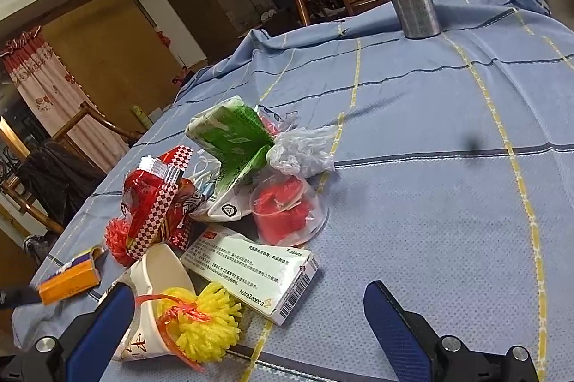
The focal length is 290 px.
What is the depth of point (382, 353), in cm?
11.4
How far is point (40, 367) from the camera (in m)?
0.052
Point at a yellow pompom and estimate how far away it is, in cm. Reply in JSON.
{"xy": [210, 329], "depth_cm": 13.9}
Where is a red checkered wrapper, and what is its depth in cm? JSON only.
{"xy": [157, 205], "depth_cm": 17.2}
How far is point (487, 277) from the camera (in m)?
0.105
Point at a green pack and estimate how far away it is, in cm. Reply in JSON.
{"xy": [236, 140], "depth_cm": 22.6}
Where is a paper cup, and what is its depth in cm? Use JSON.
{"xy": [144, 323], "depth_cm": 15.9}
